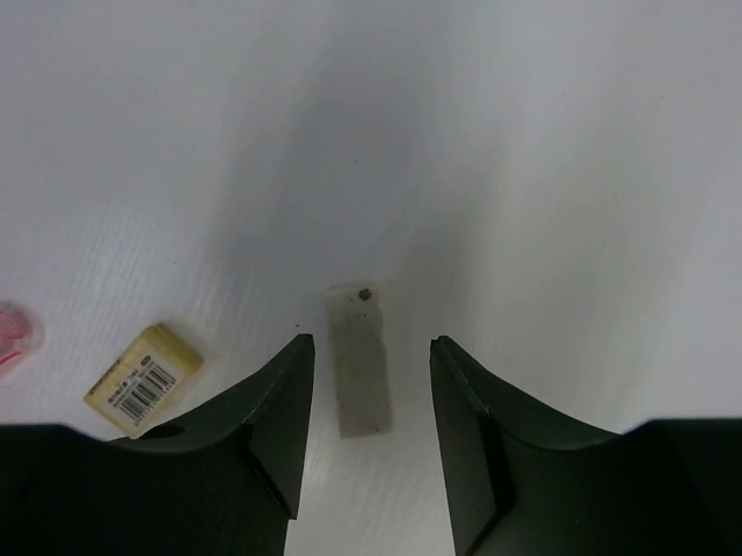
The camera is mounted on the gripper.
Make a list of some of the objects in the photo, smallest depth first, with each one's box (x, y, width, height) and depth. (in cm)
yellow box with barcode: [85, 324, 118, 114], 15.5 cm
pink plastic object: [0, 302, 35, 69], 15.7 cm
white rectangular eraser: [325, 284, 67, 154], 15.9 cm

